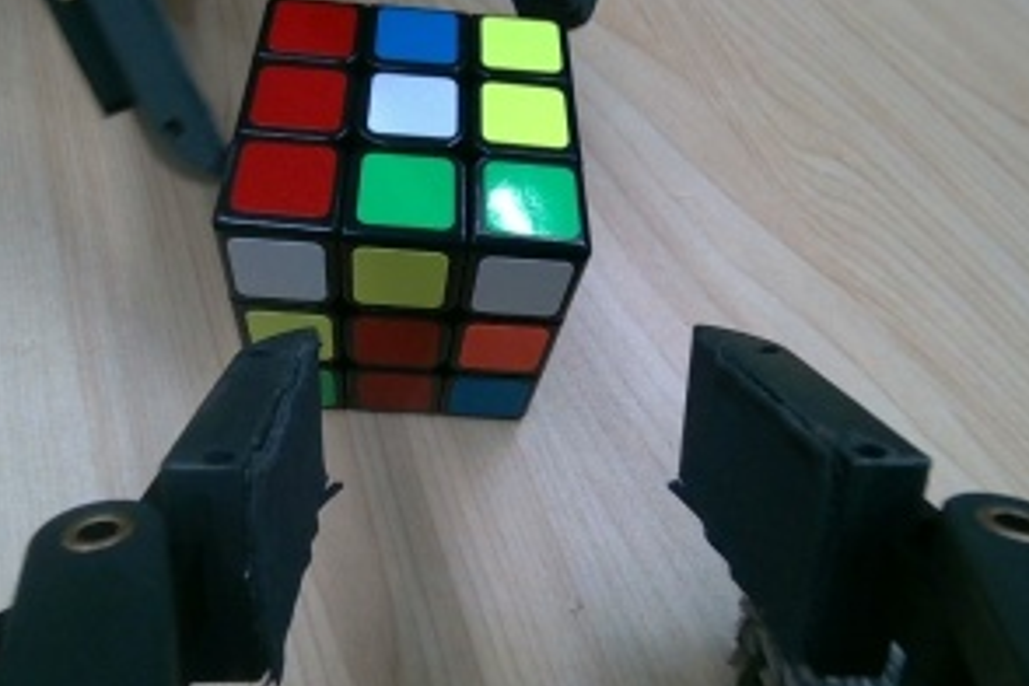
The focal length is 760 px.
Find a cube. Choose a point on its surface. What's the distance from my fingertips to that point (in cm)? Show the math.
Where the fingertips would meet: at (500, 373), depth ≈ 11.2 cm
Cube: at (400, 222), depth ≈ 9.7 cm
Ahead = object depth - fingertip depth = 9.7 - 11.2 = -1.5 cm
Right of the fingertips ≈ -1.4 cm
Down from the fingertips ≈ -2.0 cm
Straight-line distance = √(ahead² + right² + down²) = √((-1.5)² + (-1.4)² + (-2.0)²) = 2.9 cm
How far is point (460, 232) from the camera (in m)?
0.097
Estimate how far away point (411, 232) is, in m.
0.096
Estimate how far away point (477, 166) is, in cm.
10.3
